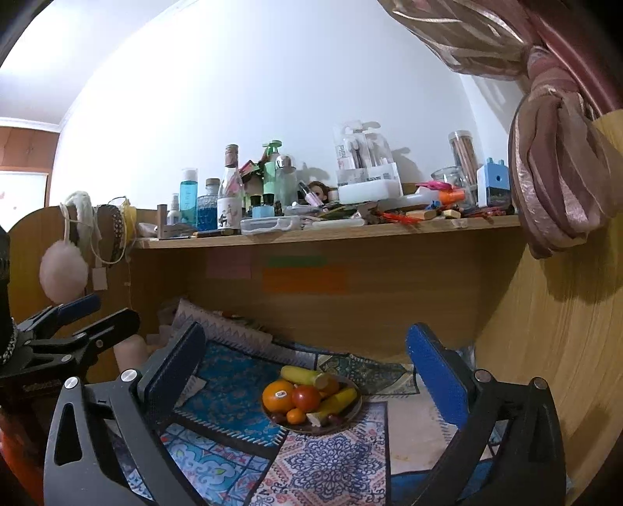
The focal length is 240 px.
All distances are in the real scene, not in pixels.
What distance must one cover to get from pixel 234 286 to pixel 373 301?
352mm

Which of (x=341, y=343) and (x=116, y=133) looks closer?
(x=341, y=343)

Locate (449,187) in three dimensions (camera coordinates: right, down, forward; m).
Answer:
(0.207, -0.100, 0.289)

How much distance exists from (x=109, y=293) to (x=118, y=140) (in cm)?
84.5

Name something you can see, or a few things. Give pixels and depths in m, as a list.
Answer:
- red tomato (306, 398): 0.345 m

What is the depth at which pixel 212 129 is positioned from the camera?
605mm

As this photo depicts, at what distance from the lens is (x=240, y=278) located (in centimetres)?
60.3

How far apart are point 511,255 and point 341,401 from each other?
15.26 inches

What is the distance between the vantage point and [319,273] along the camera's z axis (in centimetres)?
54.2

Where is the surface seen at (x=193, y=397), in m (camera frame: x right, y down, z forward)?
(-0.238, 0.299, 0.411)

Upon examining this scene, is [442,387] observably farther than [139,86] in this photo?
No

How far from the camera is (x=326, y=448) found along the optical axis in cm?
28.5

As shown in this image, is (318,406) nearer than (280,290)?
Yes

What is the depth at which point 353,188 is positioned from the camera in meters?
0.34

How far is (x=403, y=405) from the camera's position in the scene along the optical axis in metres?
0.37

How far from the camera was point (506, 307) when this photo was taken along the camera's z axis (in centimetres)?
30.2

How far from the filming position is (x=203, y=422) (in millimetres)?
334

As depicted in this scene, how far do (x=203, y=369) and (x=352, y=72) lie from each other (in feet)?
2.69
